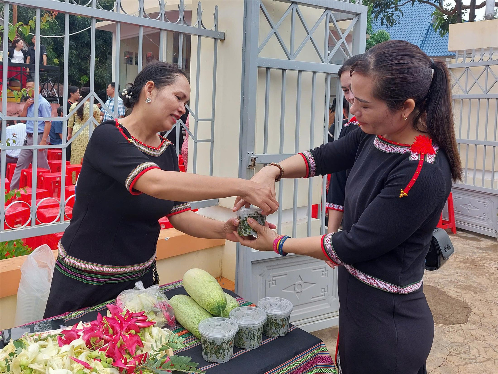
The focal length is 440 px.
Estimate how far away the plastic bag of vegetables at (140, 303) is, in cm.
168.6
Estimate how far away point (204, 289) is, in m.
1.763
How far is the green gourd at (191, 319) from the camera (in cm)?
173.0
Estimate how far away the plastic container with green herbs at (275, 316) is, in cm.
168.8
